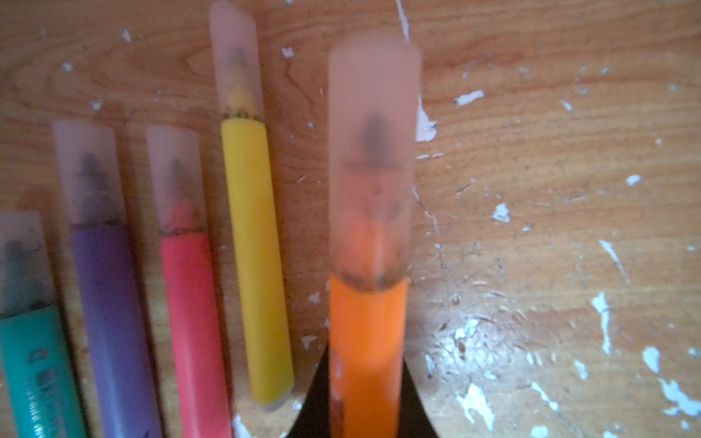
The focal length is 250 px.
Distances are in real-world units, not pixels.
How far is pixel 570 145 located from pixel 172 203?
0.486ft

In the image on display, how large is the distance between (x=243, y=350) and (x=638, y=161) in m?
0.17

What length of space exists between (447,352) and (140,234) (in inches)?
5.23

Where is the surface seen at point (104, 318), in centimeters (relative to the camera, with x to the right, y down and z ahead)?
(-9.3, 3.7, 9.1)

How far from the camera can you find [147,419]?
3.80 inches

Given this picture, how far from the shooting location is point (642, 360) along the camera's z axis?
3.81 inches

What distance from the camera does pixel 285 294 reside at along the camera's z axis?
0.327 ft

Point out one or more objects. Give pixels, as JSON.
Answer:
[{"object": "capped orange pen", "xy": [366, 322]}]

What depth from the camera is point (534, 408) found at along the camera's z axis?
99 mm

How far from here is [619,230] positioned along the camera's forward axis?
0.09m

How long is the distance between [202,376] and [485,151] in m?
0.13

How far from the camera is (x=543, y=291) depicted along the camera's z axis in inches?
3.80

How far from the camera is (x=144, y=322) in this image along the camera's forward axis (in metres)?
0.10

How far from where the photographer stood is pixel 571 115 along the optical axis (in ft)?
0.30

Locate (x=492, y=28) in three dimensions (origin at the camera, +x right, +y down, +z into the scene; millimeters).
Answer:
(51, -64, 92)
